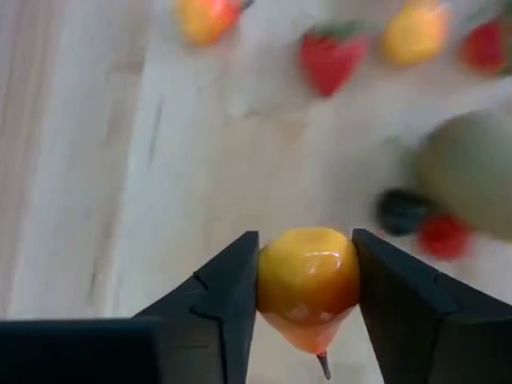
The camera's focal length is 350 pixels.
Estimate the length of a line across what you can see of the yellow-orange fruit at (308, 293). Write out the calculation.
Actual size ≈ 3.6 cm
Opposite edges: (308, 228), (308, 352)
Apparent size = 352 - 228 = 124 px
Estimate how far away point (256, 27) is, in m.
0.188
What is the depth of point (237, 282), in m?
0.073
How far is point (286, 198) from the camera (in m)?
0.180
